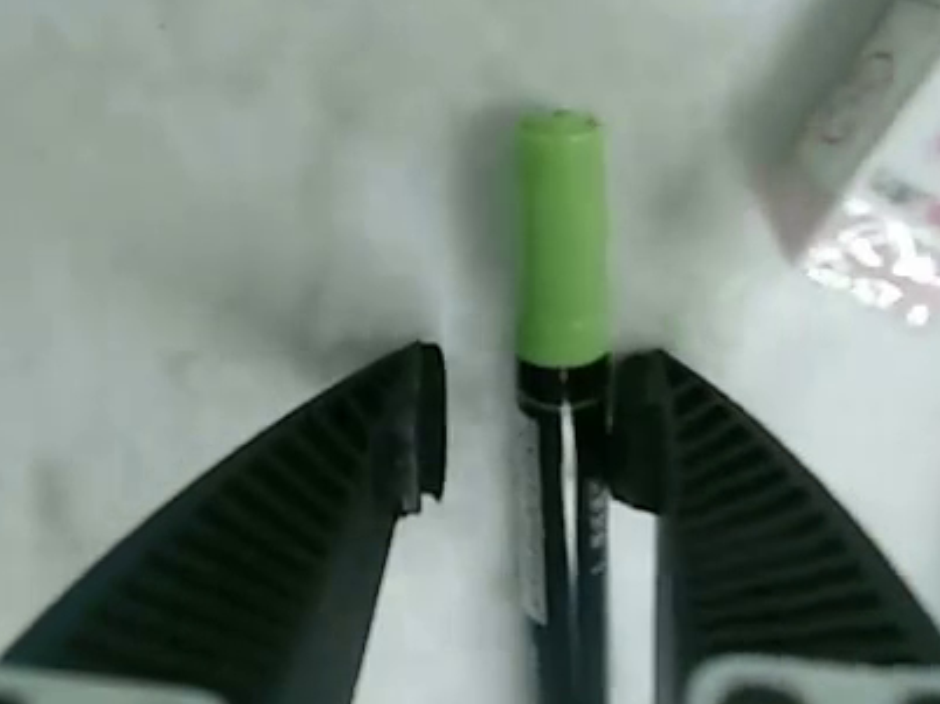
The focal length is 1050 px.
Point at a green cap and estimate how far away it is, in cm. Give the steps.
Location: (557, 237)
Edge pixels: (561, 110), (564, 368)
Size in the image = sqrt((564 - 561)**2 + (368 - 110)**2) = 258 px
Actual size ~ 3.2 cm
Distance from the camera = focal length * actual size / size in the image = 1050 * 3.2 / 258 = 13.0 cm
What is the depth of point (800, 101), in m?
0.12
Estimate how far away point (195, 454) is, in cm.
14.0
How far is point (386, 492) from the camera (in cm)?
11.5
